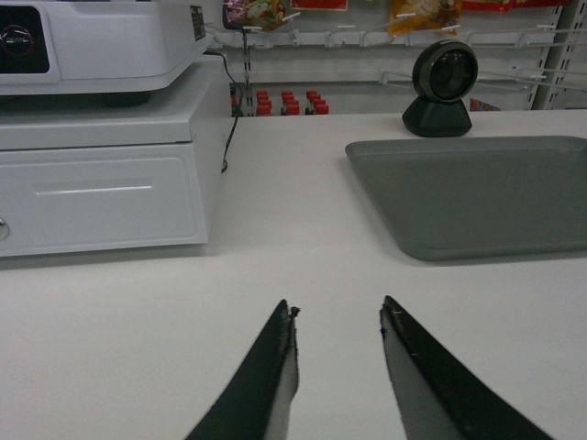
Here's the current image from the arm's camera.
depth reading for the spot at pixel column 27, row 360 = 21.2cm.
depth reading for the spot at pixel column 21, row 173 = 24.3cm.
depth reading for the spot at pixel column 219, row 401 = 6.4cm.
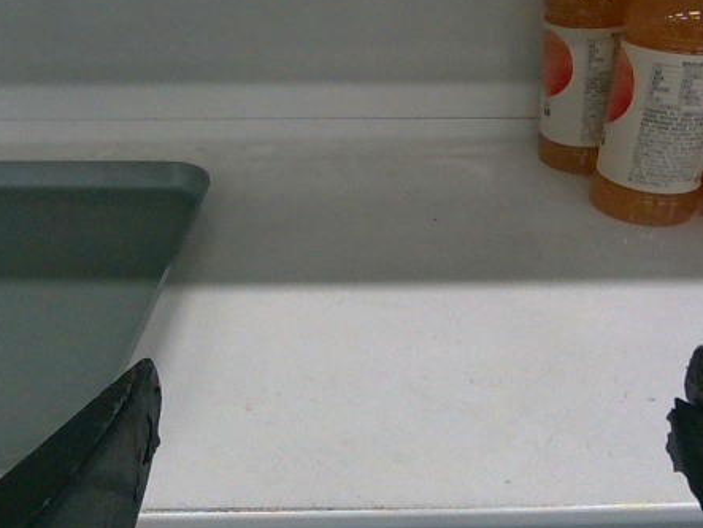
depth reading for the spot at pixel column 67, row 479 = 7.4cm.
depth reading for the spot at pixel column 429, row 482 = 23.6cm.
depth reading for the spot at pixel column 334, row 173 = 47.0cm.
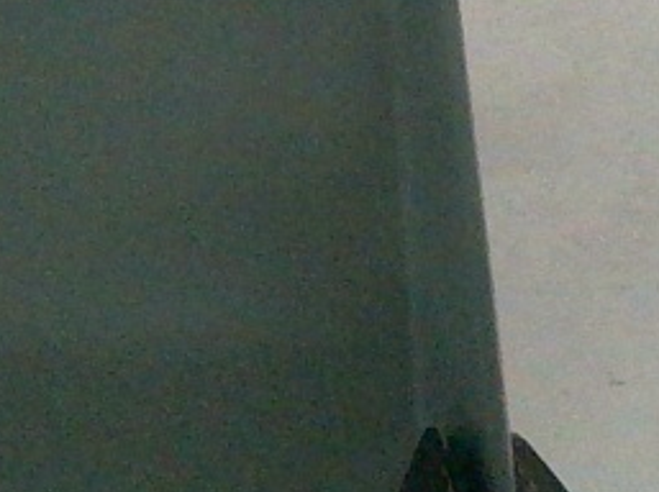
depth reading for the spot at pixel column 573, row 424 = 20.2cm.
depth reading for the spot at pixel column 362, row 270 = 11.7cm.
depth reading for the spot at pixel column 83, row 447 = 11.4cm.
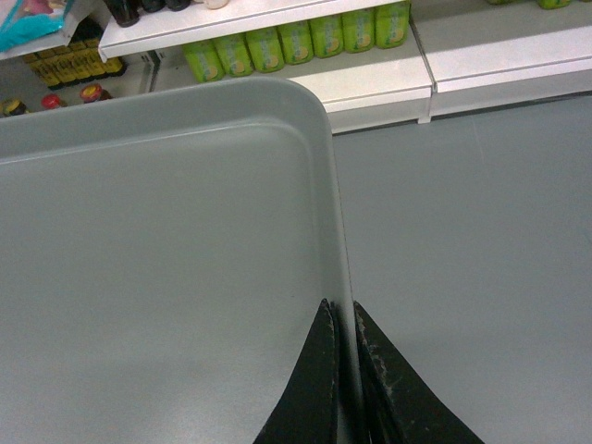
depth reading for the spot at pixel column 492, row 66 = 105.6cm.
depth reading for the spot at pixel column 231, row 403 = 9.6cm.
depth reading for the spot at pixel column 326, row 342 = 8.0cm.
